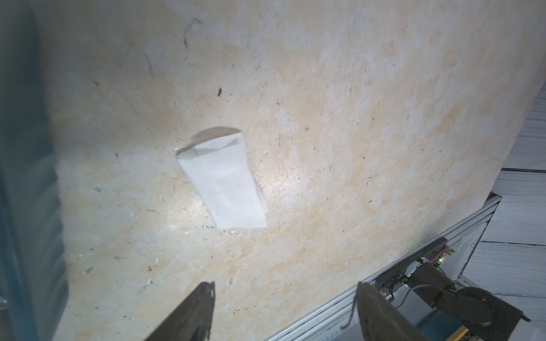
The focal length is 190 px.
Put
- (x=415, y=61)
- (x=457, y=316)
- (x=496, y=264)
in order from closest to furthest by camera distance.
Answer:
(x=415, y=61)
(x=457, y=316)
(x=496, y=264)

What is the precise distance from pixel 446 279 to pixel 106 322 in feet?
1.61

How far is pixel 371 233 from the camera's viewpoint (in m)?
0.29

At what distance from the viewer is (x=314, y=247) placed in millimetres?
244

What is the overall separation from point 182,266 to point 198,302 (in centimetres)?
11.6

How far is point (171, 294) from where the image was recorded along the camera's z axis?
18.0cm

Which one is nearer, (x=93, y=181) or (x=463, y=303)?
(x=93, y=181)

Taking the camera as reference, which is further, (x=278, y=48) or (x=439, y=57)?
(x=439, y=57)

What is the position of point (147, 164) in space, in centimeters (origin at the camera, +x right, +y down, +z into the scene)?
(-8.9, -1.0, 12.9)

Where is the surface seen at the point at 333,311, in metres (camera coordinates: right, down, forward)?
(0.095, 0.216, 0.337)

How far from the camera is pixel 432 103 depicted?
0.752 feet

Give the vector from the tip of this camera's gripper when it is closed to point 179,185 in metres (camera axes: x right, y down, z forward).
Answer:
(-0.075, -0.047, 0.049)

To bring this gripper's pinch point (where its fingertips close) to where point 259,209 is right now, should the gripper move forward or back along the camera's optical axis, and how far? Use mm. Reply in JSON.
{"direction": "forward", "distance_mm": 87}

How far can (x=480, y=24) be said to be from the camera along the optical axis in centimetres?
21.0

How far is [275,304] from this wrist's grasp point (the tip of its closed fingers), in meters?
0.20

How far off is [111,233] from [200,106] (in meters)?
0.11

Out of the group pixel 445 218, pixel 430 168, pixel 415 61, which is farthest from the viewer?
pixel 445 218

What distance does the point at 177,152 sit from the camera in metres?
0.13

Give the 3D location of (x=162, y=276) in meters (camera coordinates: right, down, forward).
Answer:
(-0.103, 0.080, 0.168)

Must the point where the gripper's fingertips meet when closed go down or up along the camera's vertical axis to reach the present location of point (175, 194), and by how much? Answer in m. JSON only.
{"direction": "up", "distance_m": 0.040}

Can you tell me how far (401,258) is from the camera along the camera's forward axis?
14.89 inches

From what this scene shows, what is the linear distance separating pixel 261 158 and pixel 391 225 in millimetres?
258

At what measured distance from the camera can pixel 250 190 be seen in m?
0.17

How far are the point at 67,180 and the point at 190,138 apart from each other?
0.07m

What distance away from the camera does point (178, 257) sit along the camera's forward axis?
0.551 ft

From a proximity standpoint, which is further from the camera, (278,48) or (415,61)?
(415,61)

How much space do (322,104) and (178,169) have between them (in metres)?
0.13
